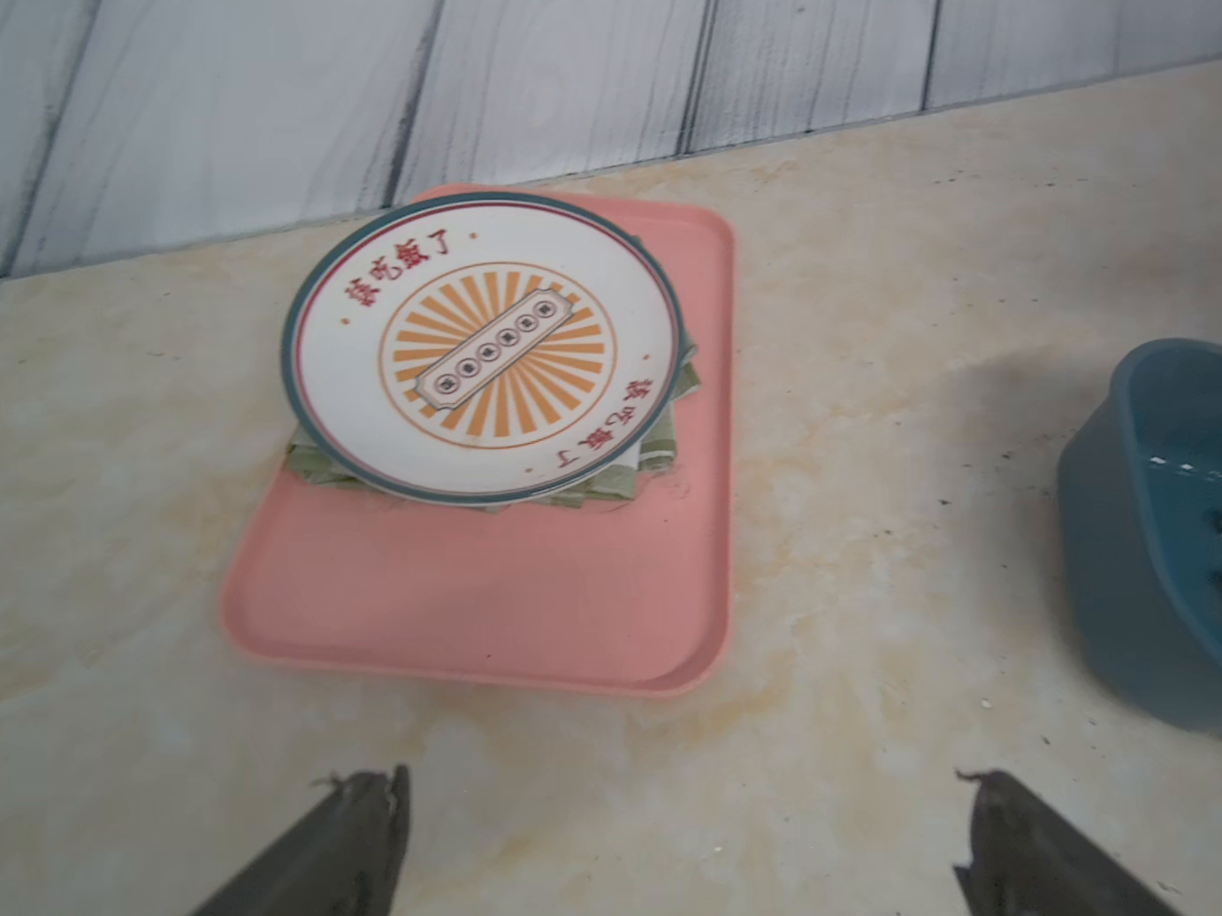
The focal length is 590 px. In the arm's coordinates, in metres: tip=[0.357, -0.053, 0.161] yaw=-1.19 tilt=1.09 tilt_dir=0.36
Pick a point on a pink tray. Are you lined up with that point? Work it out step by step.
Pink tray: pixel (573, 599)
Spot straight below the gripper: (641, 852)
Gap right in the picture ≈ -0.032 m
Gap up in the picture ≈ 0.089 m
Picture right, in the arm's axes = (cos(yaw), sin(yaw)) = (cos(-1.19), sin(-1.19)) = (0.372, -0.928)
Picture up, in the arm's axes = (-sin(yaw), cos(yaw)) = (0.928, 0.372)
Move = gap right × picture right + gap up × picture up = -0.032 × (0.372, -0.928) + 0.089 × (0.928, 0.372) = (0.071, 0.063) m
Goal = tip + move = (0.357, -0.053) + (0.071, 0.063) = (0.428, 0.010) m
Distance to move = √(0.071² + 0.063²) = 0.095 m
Lined up (within 0.02 m)? 0.095 ≥ 0.02, so no
